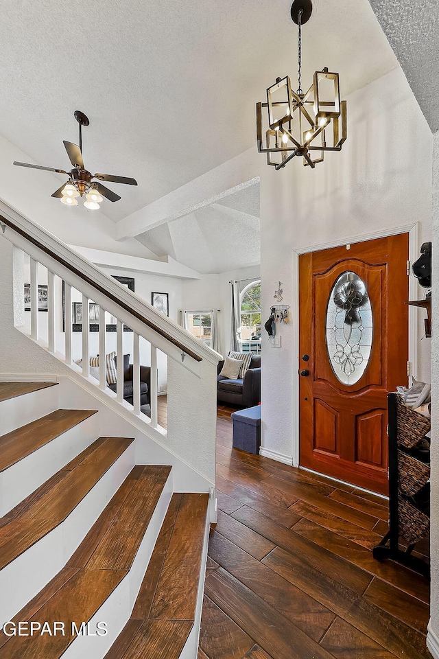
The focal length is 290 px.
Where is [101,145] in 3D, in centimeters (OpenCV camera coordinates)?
(-161, -250, 399)

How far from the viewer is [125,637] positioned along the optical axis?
104 cm

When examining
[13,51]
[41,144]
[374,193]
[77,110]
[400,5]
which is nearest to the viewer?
[400,5]

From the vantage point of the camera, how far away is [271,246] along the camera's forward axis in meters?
3.01

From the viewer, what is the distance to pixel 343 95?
250cm

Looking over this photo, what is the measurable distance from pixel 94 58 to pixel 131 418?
3356 mm

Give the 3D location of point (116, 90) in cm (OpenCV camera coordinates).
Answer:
(-108, -251, 309)

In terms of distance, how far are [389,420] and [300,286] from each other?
149 centimetres

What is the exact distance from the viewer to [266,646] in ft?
3.91

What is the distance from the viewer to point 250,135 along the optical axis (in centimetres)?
307

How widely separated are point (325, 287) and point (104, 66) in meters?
3.02

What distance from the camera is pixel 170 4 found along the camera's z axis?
2191mm

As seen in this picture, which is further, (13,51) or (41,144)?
(41,144)

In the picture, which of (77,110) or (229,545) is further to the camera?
(77,110)

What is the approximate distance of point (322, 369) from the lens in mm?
2672

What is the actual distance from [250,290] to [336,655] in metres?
5.65

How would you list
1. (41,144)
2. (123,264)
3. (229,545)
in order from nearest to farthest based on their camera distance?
(229,545) → (41,144) → (123,264)

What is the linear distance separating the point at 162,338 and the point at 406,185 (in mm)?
2074

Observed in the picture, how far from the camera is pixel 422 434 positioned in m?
1.54

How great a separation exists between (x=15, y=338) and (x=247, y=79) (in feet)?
9.35

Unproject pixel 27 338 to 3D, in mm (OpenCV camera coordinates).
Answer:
(-1250, 56, 1910)

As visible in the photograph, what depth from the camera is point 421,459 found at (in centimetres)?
160
